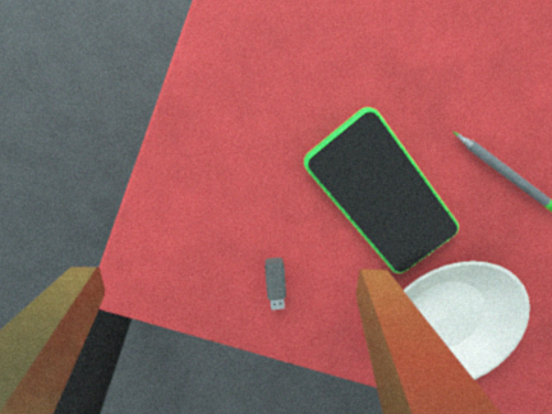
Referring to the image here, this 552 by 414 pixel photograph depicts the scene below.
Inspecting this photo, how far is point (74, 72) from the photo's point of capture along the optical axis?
82.1cm

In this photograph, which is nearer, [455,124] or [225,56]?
[225,56]

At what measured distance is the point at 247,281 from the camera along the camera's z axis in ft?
1.167

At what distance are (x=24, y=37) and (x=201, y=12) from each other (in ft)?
2.354

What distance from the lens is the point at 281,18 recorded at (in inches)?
10.87

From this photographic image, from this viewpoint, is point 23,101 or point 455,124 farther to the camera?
point 23,101

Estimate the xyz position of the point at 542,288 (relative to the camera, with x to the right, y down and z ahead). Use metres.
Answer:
(0.259, 0.079, 0.398)

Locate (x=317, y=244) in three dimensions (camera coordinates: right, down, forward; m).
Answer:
(0.036, 0.033, 0.349)

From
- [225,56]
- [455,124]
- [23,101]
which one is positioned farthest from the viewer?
[23,101]

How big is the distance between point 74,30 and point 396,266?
785 mm

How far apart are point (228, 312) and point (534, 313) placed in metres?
0.305

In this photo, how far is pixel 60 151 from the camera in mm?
880

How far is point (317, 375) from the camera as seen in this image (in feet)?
4.017

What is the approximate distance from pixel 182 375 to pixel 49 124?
2.509 feet

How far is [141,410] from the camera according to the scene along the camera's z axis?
3.934ft

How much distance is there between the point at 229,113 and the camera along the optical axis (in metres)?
0.297

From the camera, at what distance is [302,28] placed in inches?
11.03
